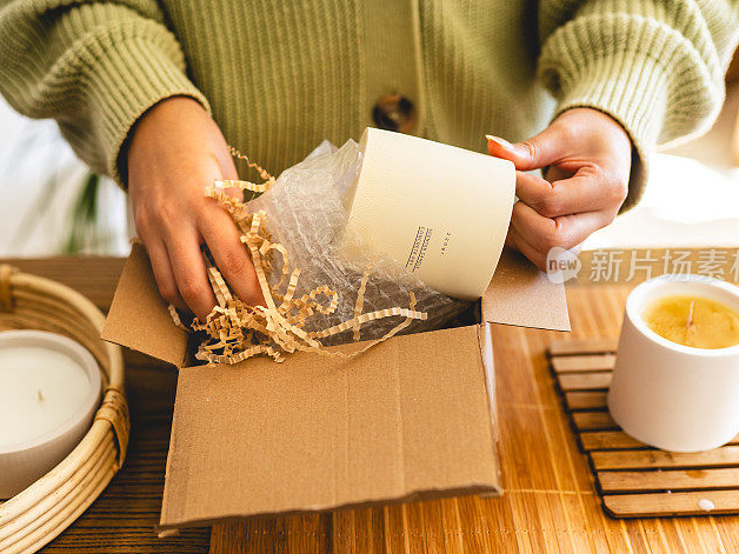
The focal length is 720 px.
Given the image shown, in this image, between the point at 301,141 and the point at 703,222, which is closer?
the point at 301,141

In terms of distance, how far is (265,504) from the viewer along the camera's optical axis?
43cm

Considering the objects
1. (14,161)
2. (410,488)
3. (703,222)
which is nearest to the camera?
(410,488)

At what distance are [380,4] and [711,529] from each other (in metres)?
0.56

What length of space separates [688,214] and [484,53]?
1.45m

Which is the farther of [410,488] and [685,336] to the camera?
[685,336]

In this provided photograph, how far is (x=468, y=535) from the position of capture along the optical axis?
0.56 m

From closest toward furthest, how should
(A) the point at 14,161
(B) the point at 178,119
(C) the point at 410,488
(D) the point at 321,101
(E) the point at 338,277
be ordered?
(C) the point at 410,488 → (E) the point at 338,277 → (B) the point at 178,119 → (D) the point at 321,101 → (A) the point at 14,161

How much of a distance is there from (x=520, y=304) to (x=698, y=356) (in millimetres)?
148

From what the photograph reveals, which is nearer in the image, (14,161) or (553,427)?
(553,427)

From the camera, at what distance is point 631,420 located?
0.63m

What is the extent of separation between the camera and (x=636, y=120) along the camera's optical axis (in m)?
0.65

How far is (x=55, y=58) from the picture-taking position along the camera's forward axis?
728mm

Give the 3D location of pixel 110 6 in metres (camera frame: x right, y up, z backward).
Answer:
(-0.26, 0.27, -0.70)

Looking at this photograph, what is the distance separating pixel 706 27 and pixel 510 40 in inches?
7.9

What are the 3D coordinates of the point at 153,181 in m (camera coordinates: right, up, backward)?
(-0.18, 0.08, -0.60)

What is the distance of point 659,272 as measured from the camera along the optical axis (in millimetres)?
769

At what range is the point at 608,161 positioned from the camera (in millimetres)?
608

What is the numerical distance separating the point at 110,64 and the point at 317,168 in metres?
0.27

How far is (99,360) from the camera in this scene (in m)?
0.69

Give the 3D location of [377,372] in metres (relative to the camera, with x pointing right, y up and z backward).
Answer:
(0.00, -0.06, -0.49)

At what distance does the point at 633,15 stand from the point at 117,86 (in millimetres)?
503

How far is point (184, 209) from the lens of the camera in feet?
1.86
